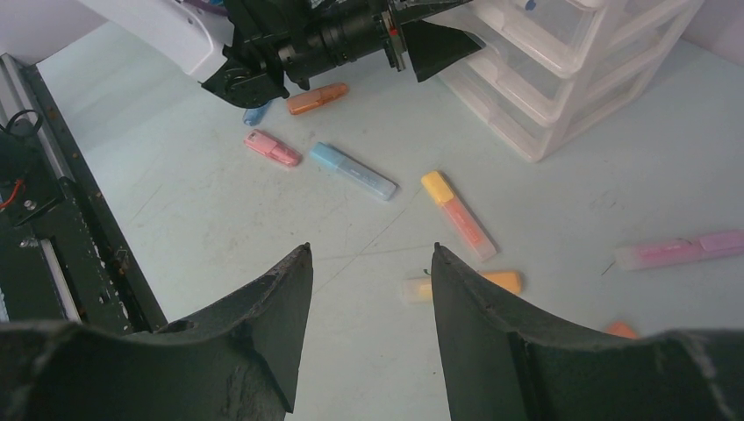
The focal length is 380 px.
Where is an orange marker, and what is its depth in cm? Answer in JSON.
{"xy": [305, 101], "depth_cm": 51.2}
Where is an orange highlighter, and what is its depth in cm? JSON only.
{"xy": [438, 188], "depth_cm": 42.0}
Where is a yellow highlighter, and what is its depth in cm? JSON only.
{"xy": [417, 287], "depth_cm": 38.2}
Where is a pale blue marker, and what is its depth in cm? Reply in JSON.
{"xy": [324, 153], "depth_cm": 46.3}
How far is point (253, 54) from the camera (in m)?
0.382
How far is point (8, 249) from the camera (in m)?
0.486
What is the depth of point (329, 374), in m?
0.368
